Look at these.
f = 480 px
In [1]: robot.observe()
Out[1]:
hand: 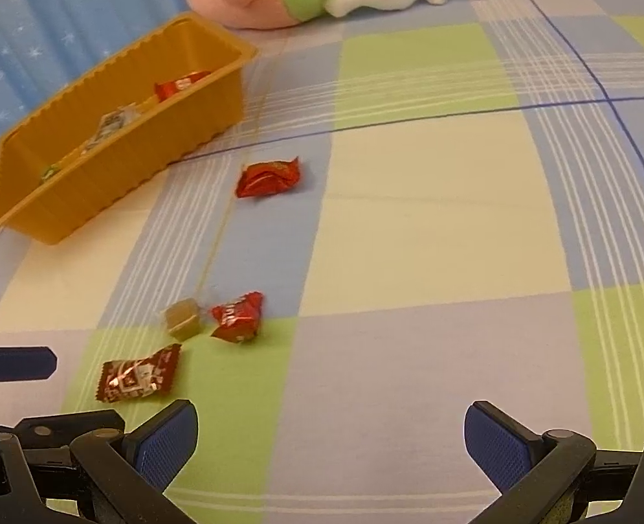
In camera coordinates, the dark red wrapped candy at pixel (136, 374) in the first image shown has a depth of 250 mm.
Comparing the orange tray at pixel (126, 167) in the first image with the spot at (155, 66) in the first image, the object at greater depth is the spot at (155, 66) in the first image.
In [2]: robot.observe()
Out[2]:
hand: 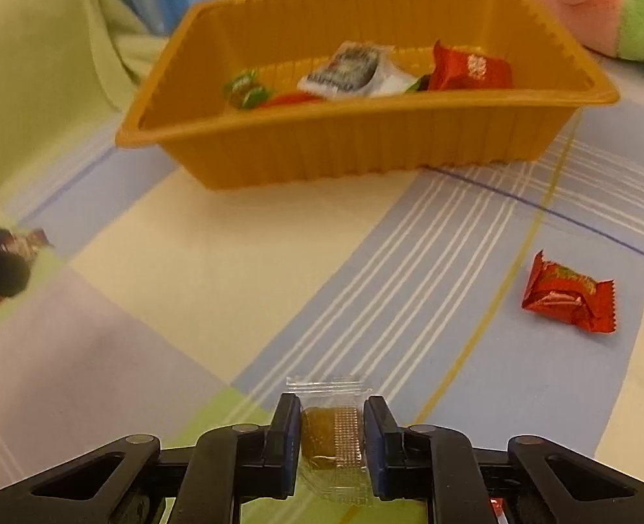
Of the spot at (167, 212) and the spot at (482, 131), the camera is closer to the spot at (482, 131).
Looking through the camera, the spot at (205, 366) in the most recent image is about 212 mm away.
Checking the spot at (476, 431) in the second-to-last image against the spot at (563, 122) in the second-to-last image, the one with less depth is the spot at (476, 431) in the second-to-last image.
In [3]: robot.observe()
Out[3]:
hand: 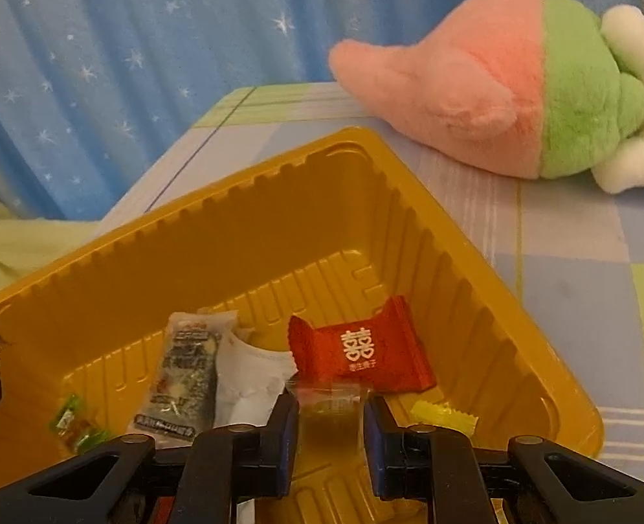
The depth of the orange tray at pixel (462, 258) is 190 mm.
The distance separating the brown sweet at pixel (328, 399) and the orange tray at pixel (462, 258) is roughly 82 mm.
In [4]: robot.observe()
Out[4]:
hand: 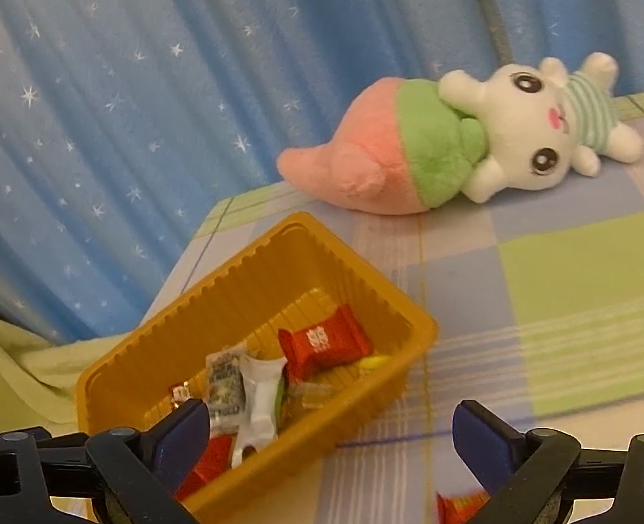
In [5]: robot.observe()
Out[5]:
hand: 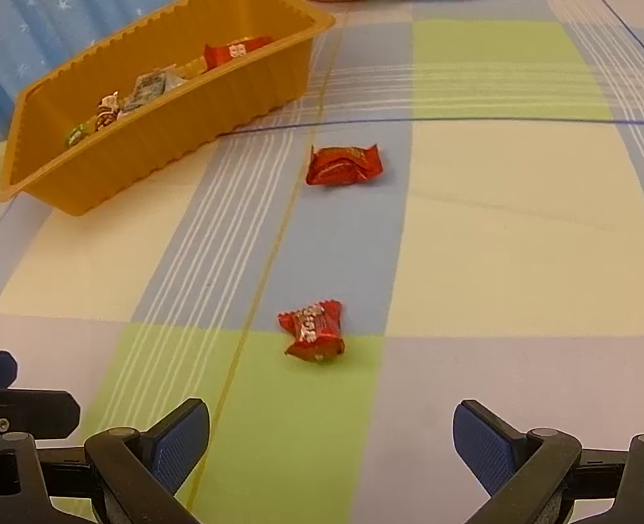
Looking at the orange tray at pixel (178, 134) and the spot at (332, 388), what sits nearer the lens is the spot at (332, 388).
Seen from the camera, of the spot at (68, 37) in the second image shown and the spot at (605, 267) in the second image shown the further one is the spot at (68, 37) in the second image shown.
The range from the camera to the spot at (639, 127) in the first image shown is 285 mm.
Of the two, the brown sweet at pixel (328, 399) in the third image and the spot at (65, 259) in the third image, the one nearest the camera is the brown sweet at pixel (328, 399) in the third image.
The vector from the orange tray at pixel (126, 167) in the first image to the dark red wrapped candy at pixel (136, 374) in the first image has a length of 202 mm.
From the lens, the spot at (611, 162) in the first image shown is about 273 mm away.
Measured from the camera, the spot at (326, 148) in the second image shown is 261 mm away.
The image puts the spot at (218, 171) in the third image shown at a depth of 424 mm.
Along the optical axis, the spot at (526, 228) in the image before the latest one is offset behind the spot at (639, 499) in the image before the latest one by 350 mm.
